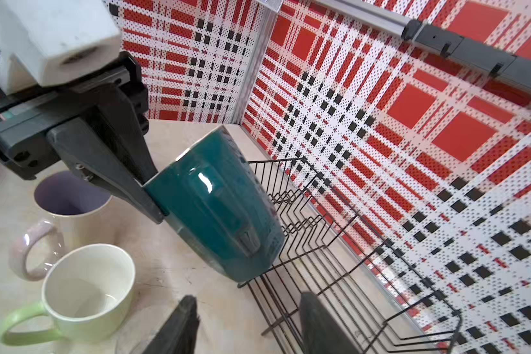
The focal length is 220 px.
A shout from the camera bounces off each object. Which of the dark teal cup or the mug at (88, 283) sends its echo back slower?
Options: the mug | the dark teal cup
the mug
If the gripper were directly over the mug but should be over the dark teal cup, which way should it shift to correct the error, left or right?
Options: left | right
right
In a top-to-bottom list of what's in the photo, would the dark teal cup be placed after the mug?
Options: no | yes
no
A laser rangefinder at the camera fires one pulse that strikes both the mug and the dark teal cup. Does the reflection off the mug come back later?
Options: yes | no
yes
Suppose the mug moved straight down the image without any sideways drift. Would it end up in the left half of the frame?
Options: yes | no
yes
